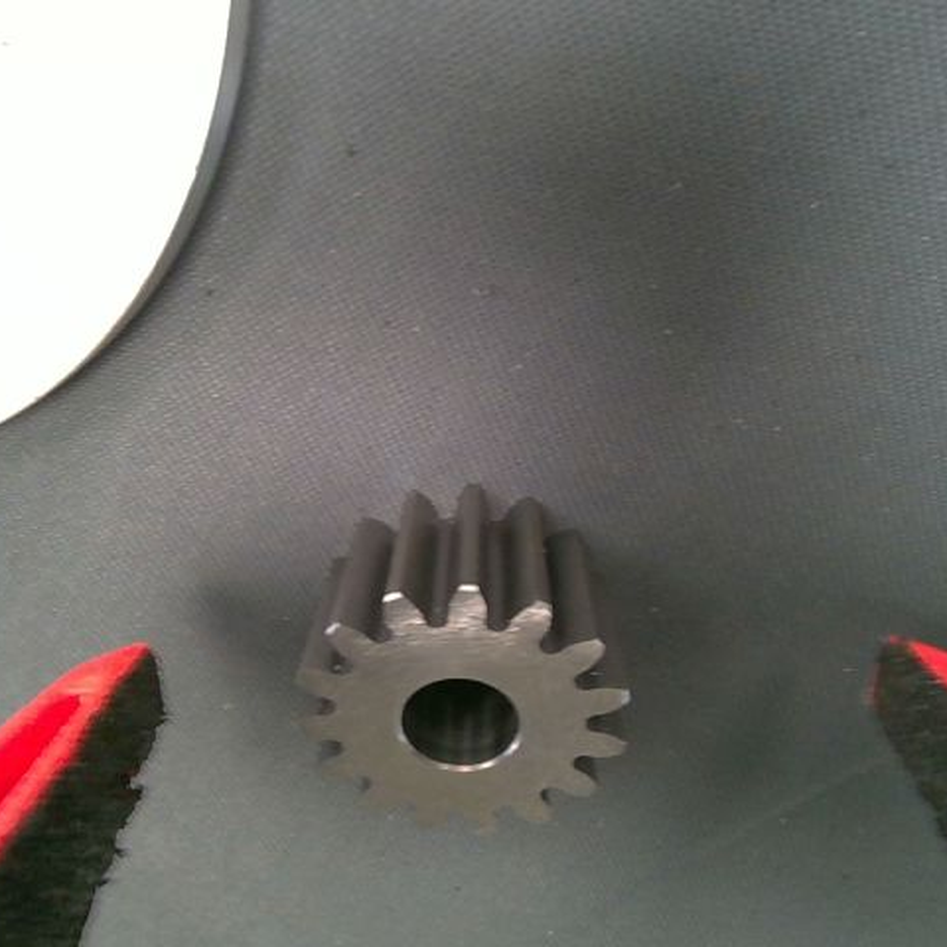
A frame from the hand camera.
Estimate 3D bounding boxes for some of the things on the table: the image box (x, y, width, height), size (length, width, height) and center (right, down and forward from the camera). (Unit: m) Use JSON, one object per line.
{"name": "metal gear", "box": [298, 485, 331, 344], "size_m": [0.036, 0.035, 0.028], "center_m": [-0.001, 0.022, 0.100]}

